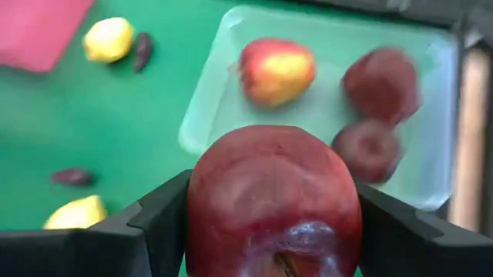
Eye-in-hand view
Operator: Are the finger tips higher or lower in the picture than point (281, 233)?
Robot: higher
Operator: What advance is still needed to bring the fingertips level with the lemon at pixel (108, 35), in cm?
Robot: ~27.4 centimetres
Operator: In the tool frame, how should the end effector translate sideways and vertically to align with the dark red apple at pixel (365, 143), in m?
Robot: right by 0.100 metres / down by 0.028 metres
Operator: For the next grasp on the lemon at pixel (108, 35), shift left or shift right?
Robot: left
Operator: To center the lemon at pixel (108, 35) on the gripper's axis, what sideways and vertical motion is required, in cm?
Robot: left by 20.0 centimetres / up by 7.0 centimetres
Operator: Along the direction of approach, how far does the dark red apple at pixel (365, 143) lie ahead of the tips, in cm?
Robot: ~11.8 centimetres
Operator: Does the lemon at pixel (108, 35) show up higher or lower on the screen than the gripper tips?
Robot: higher
